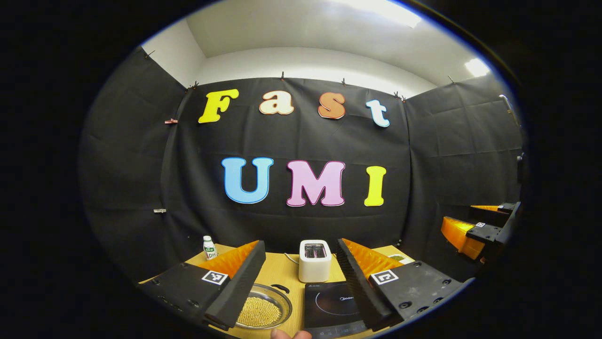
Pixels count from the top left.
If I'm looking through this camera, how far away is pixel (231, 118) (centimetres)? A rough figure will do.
95
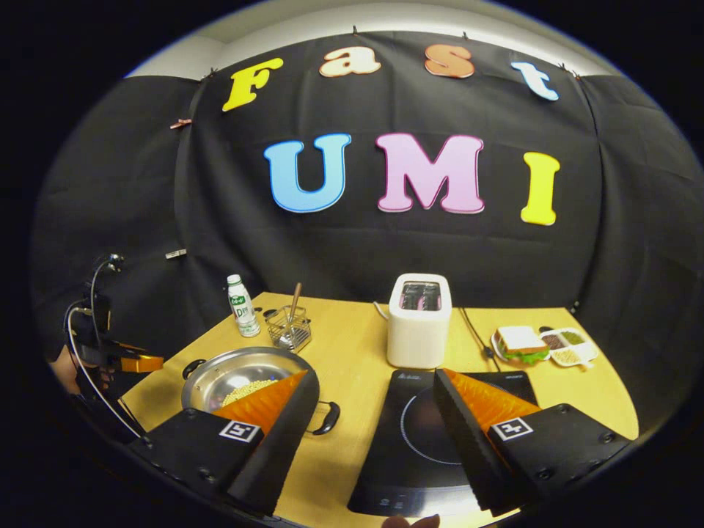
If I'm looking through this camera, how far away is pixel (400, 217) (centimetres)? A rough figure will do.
83
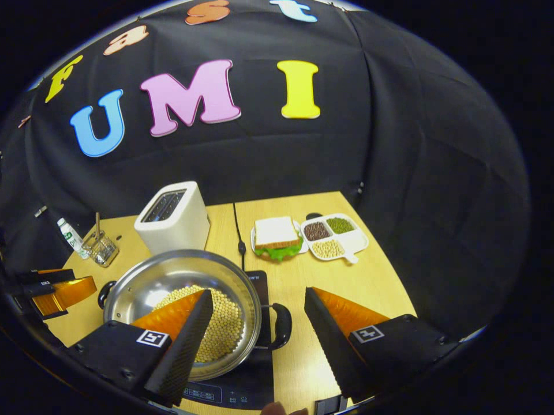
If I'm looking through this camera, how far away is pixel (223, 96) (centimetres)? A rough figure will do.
57
